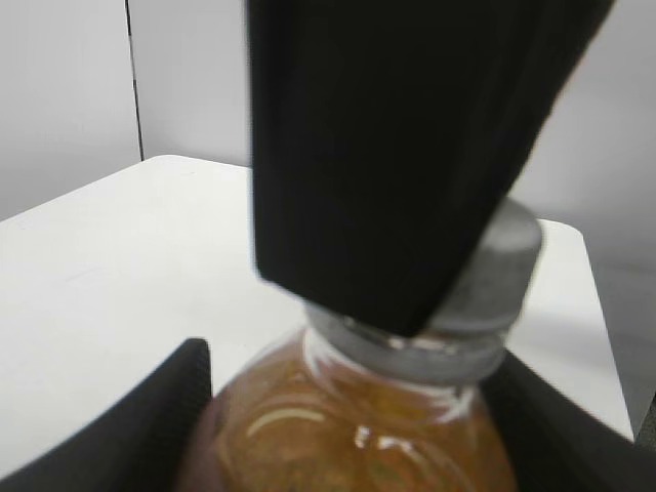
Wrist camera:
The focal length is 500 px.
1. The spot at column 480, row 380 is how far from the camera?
About 4.2 inches from the camera.
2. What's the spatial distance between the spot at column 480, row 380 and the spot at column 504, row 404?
0.4 inches
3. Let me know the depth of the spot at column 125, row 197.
The depth is 23.4 inches.
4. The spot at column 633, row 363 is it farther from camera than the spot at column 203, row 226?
Yes.
